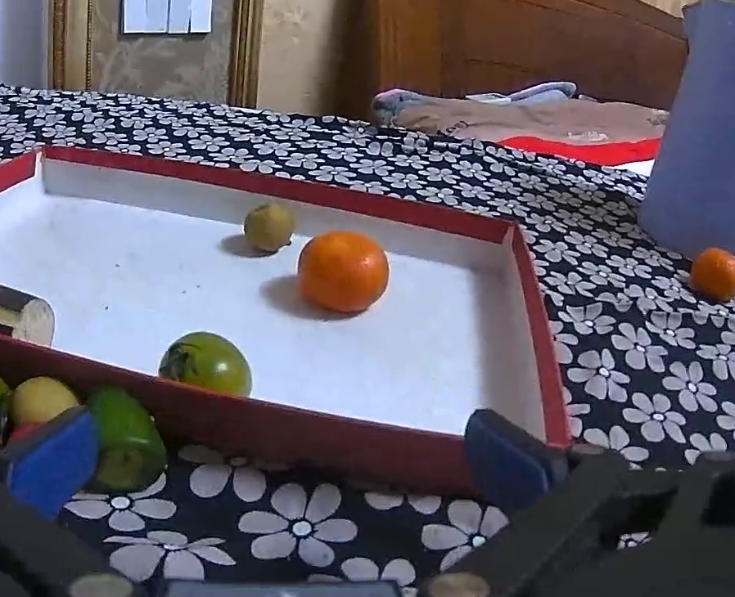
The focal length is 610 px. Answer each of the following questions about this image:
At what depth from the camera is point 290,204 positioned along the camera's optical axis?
0.37 m

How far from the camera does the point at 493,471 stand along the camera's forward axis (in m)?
0.12

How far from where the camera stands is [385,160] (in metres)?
0.56

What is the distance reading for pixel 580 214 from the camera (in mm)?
521

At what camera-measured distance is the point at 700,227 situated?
46.8 cm

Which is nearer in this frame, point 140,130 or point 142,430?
point 142,430

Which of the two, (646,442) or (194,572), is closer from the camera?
(194,572)

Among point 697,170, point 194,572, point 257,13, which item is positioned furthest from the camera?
point 257,13

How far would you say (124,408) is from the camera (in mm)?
188

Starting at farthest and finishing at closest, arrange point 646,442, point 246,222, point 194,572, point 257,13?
point 257,13 → point 246,222 → point 646,442 → point 194,572

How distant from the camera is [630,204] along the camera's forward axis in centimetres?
57.7

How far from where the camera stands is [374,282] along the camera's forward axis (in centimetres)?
29.5

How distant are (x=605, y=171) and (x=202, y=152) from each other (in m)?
0.45

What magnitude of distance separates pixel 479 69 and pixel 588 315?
1.23 metres

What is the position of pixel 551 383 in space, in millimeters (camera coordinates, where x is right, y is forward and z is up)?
(74, 236, -34)

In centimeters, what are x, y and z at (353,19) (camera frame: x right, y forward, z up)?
(-1.9, 127.4, 62.6)

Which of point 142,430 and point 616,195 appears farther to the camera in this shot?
point 616,195

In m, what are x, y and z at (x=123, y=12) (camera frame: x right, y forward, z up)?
(-0.421, 0.933, 0.509)

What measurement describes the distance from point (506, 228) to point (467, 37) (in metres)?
1.18

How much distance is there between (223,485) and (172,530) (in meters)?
0.03

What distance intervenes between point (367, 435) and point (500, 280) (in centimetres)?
18.2

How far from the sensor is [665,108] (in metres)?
2.09

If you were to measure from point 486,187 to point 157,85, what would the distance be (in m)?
0.77
